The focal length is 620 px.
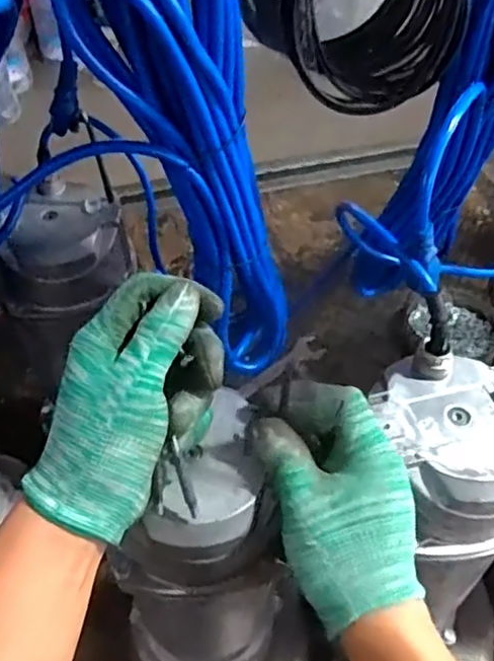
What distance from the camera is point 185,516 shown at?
1.179 ft

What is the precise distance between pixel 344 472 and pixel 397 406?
8.1 cm

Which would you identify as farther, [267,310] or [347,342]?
[347,342]

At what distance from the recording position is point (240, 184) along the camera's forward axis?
1.326 ft

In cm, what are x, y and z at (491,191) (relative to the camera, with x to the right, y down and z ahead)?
(49.0, -28.0, 125.7)

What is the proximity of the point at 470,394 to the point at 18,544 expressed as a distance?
0.976 ft

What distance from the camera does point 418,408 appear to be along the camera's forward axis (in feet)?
1.370

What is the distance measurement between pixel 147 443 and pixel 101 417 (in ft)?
0.087

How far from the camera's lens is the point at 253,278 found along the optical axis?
0.467 meters

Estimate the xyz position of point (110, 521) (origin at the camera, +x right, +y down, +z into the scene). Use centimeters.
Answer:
(-7.1, 9.9, 32.0)

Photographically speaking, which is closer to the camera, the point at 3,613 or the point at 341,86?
the point at 3,613

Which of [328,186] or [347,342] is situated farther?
[328,186]

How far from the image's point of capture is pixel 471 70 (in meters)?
0.422

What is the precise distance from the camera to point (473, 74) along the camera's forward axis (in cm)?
42.4

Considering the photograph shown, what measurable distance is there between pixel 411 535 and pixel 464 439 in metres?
0.083

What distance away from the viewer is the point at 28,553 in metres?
0.299

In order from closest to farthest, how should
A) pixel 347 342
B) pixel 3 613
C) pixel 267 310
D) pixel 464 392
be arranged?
1. pixel 3 613
2. pixel 464 392
3. pixel 267 310
4. pixel 347 342

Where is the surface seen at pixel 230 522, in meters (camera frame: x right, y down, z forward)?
(-0.010, 0.112, 0.364)

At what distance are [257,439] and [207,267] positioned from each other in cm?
14.1

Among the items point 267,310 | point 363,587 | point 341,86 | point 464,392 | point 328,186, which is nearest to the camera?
point 363,587

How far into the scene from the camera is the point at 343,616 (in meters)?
0.326

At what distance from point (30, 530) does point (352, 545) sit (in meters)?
0.165

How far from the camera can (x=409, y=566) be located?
34.3 centimetres
